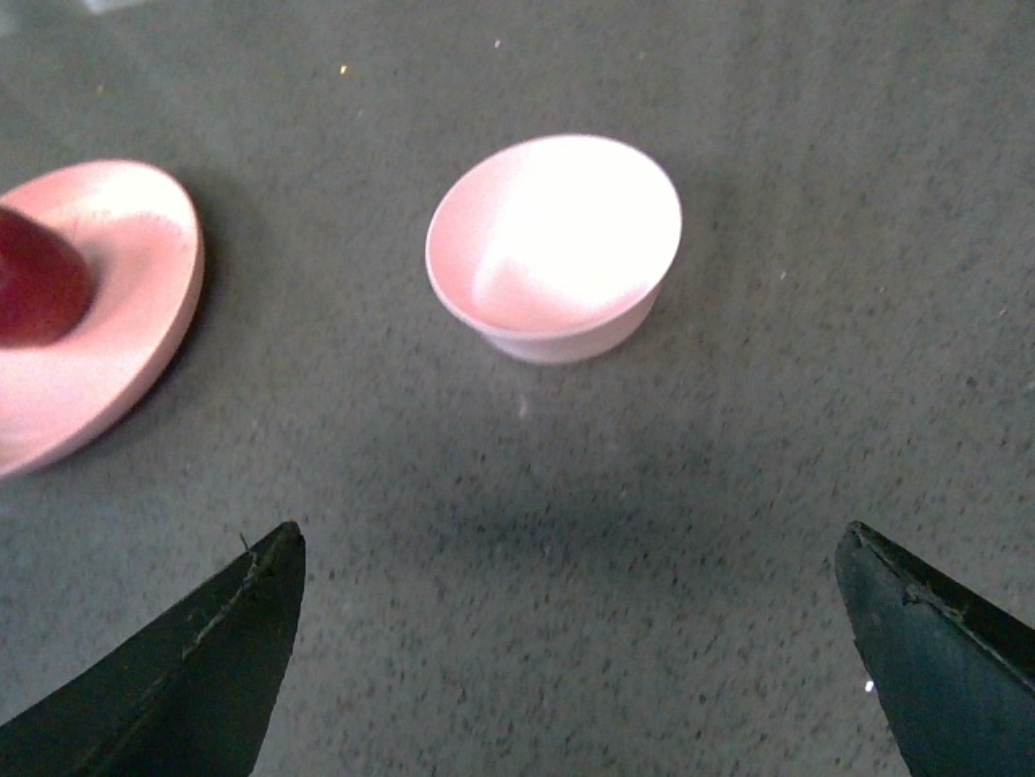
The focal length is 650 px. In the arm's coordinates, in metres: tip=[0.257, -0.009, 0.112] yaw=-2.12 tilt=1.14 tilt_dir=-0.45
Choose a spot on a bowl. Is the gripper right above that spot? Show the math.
Bowl: pixel (552, 246)
Spot straight below the gripper: (626, 713)
Error right in the picture ≈ -0.021 m
Error up in the picture ≈ 0.225 m
Picture right, in the arm's axes = (cos(yaw), sin(yaw)) = (cos(-2.12), sin(-2.12)) = (-0.522, -0.853)
Picture up, in the arm's axes = (-sin(yaw), cos(yaw)) = (0.853, -0.522)
Move = error right · picture right + error up · picture up = -0.021 · (-0.522, -0.853) + 0.225 · (0.853, -0.522) = (0.203, -0.100) m
Target = tip + move = (0.257, -0.009) + (0.203, -0.100) = (0.460, -0.109) m
Distance to move = √(0.203² + (-0.100)²) = 0.226 m
Lined up (within 0.02 m)? 0.226 ≥ 0.02, so no
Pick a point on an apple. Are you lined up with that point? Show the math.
Apple: pixel (44, 275)
Spot straight below the gripper: (626, 713)
Error right in the picture ≈ -0.306 m
Error up in the picture ≈ 0.220 m
Picture right, in the arm's axes = (cos(yaw), sin(yaw)) = (cos(-2.12), sin(-2.12)) = (-0.522, -0.853)
Picture up, in the arm's axes = (-sin(yaw), cos(yaw)) = (0.853, -0.522)
Move = error right · picture right + error up · picture up = -0.306 · (-0.522, -0.853) + 0.220 · (0.853, -0.522) = (0.347, 0.146) m
Target = tip + move = (0.257, -0.009) + (0.347, 0.146) = (0.604, 0.137) m
Distance to move = √(0.347² + 0.146²) = 0.376 m
Lined up (within 0.02 m)? 0.376 ≥ 0.02, so no
